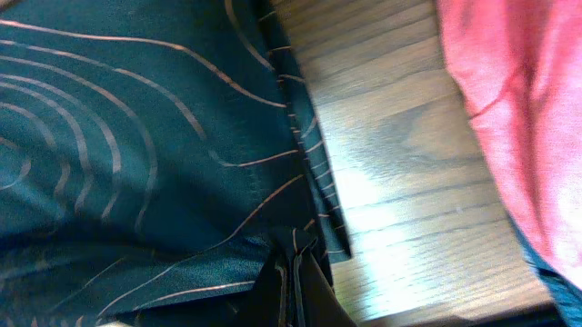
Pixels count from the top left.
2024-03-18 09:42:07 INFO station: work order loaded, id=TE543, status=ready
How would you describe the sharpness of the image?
Somewhat soft and grainy.
Could you estimate how far pixel <505, 302> is from the camera? I need it in millimeters.
About 227mm
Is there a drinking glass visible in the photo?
No, there is no drinking glass visible.
Need depth of the point @ <136, 136> from the camera. I need it in millimeters.
About 149mm
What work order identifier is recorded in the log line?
TE543
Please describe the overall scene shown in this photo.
A dark teal cloth with thin, light curved lines lies on a wooden surface, with part of it bunched near the bottom of the view. A pink cloth is visible along the right side. Dark gripper fingers appear at the bottom edge.
